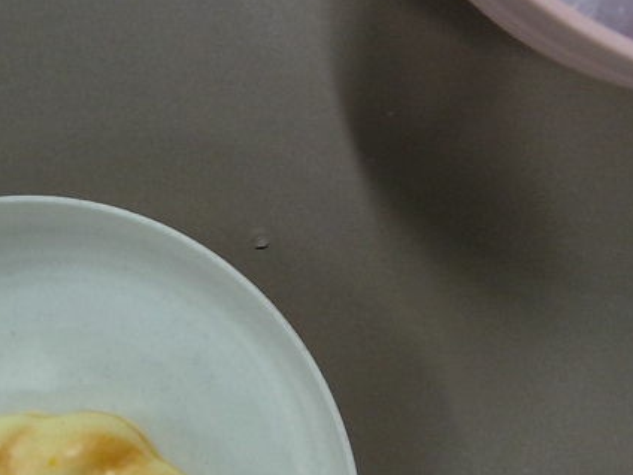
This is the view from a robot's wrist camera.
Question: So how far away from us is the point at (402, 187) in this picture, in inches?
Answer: 9.1 inches

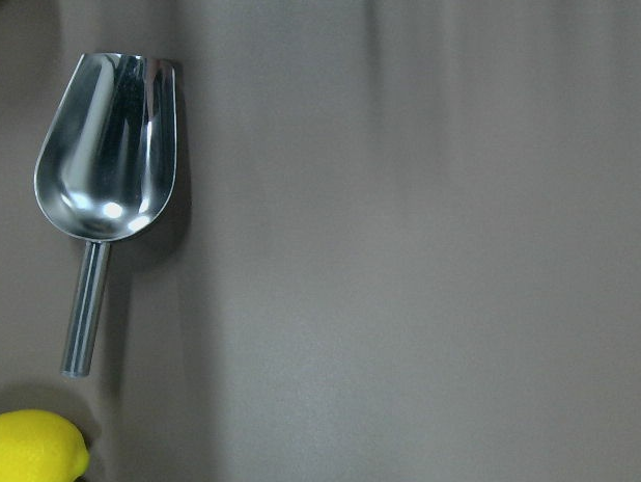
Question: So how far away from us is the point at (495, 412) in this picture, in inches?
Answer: 15.4 inches

